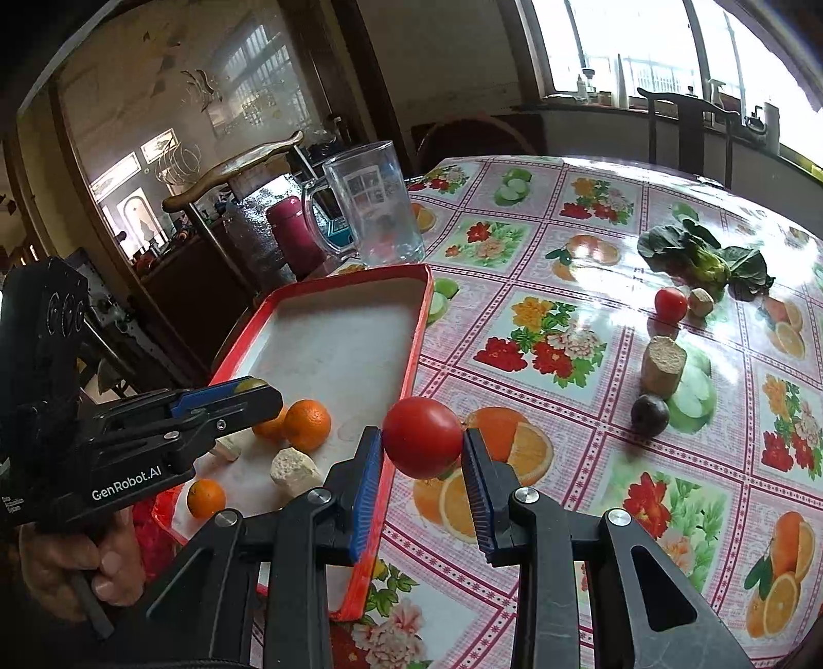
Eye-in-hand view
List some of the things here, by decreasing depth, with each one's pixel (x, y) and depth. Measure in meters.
- wooden chair: [479, 135]; 1.369 m
- red and white tray: [351, 344]; 0.292 m
- glass mug: [367, 181]; 0.290 m
- orange fruit: [306, 424]; 0.205 m
- orange fruit: [497, 426]; 0.200 m
- orange fruit: [426, 492]; 0.181 m
- orange fruit: [205, 497]; 0.180 m
- orange fruit: [531, 455]; 0.179 m
- beige vegetable chunk: [293, 471]; 0.177 m
- orange fruit: [455, 514]; 0.167 m
- beige vegetable chunk: [663, 363]; 0.163 m

